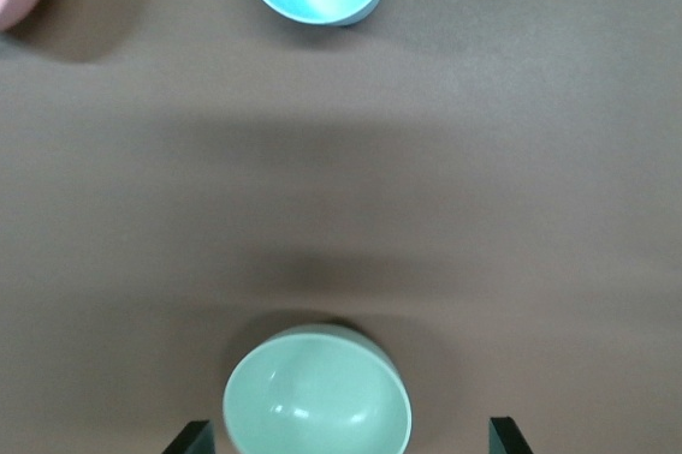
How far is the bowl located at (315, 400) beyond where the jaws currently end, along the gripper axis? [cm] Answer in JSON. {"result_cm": 20.8}
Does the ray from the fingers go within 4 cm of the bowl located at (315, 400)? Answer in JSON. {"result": false}
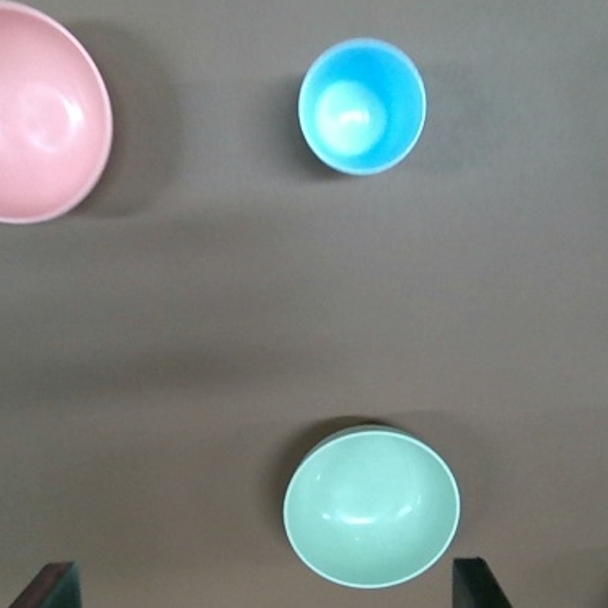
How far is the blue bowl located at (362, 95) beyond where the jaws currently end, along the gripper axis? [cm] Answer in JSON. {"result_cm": 30.6}
